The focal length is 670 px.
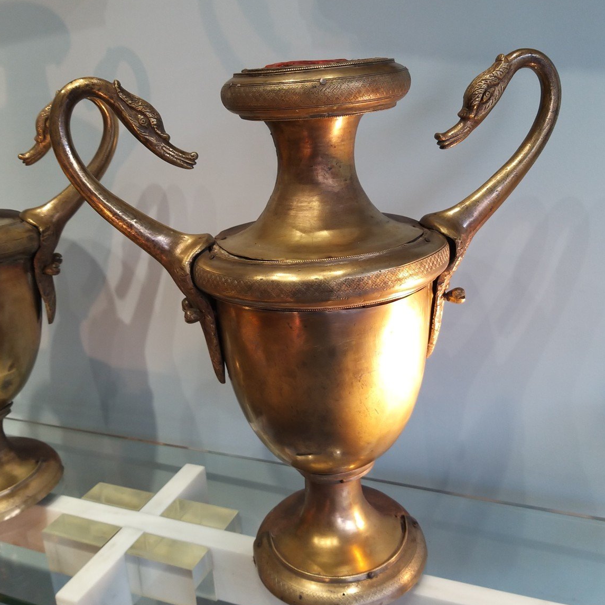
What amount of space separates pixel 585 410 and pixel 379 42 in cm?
52

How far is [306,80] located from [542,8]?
325 millimetres

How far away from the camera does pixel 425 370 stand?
889 mm

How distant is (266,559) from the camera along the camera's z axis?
736mm

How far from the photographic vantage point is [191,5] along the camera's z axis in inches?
33.2

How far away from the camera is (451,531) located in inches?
32.8

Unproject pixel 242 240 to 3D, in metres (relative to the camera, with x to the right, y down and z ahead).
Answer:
(-0.06, -0.06, 0.62)

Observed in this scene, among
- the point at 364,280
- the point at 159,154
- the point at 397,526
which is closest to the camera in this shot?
the point at 364,280

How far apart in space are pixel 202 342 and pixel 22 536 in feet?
1.14

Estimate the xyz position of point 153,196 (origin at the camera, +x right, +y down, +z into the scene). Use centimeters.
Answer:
(-21, -15, 95)

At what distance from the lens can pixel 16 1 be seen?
94 cm

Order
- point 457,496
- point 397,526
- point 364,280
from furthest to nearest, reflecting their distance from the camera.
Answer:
1. point 457,496
2. point 397,526
3. point 364,280

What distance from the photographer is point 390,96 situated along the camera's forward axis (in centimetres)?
58

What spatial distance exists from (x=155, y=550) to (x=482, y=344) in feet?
1.59

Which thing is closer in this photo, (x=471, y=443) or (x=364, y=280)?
(x=364, y=280)

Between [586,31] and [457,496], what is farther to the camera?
[457,496]

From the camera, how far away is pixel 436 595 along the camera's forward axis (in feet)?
2.30

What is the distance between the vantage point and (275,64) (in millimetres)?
591

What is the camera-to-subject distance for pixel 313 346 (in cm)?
58

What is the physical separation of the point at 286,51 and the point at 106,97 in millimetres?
270

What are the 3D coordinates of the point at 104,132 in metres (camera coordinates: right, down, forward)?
(-0.25, -0.21, 0.83)

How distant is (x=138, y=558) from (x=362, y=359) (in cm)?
43

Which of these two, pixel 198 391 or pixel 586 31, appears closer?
pixel 586 31
